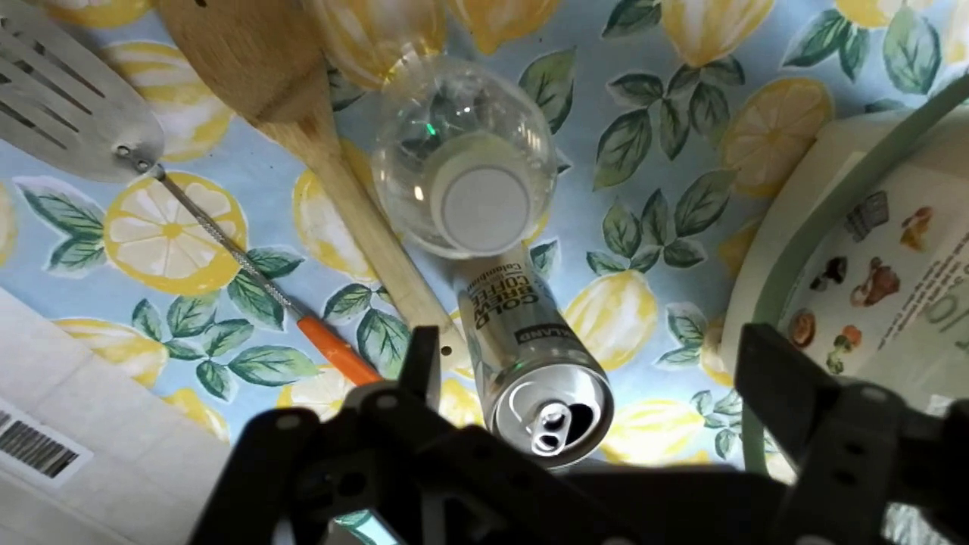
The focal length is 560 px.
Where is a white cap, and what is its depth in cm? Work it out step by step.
Pixel: (482, 201)
Opposite edges: (432, 218), (531, 204)
Size in pixels = sqrt((531 - 432)**2 + (218 - 204)**2) = 100 px
Actual size ~ 2.7 cm
Depth = focal length * actual size / size in pixels = 560 * 2.7 / 100 = 15.1 cm
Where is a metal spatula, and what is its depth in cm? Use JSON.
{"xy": [79, 119], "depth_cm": 28.2}
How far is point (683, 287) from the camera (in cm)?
39.9
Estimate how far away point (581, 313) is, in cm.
39.6
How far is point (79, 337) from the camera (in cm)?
34.7
